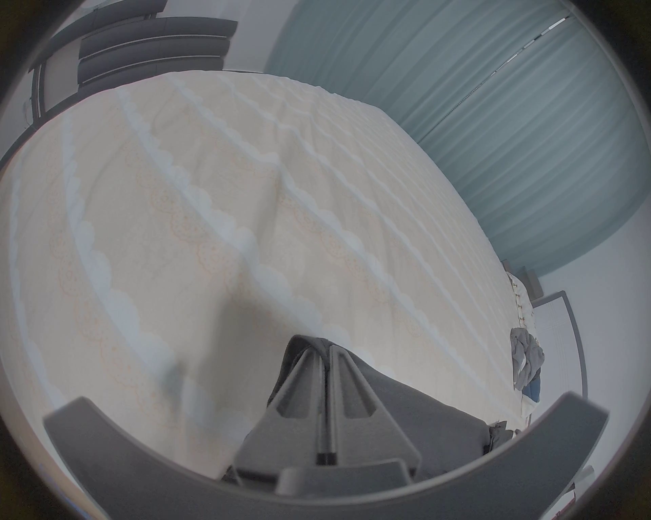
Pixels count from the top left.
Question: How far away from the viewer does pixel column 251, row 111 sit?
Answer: Roughly 17.7cm.

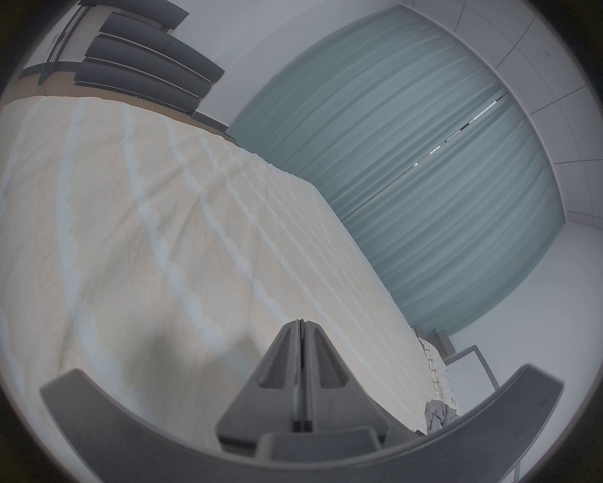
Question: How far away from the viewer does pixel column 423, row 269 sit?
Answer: Roughly 118.8cm.

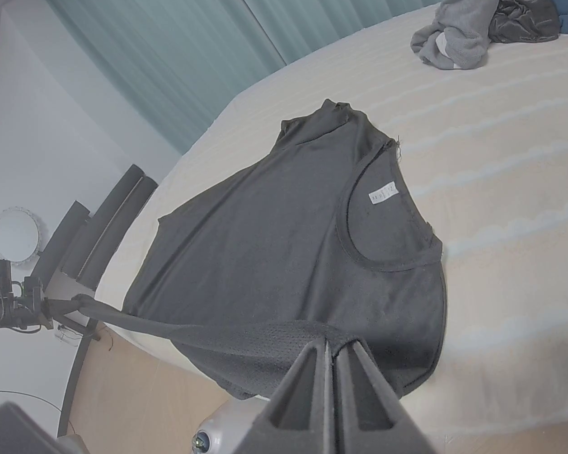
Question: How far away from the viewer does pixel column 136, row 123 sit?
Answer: Roughly 216.1cm.

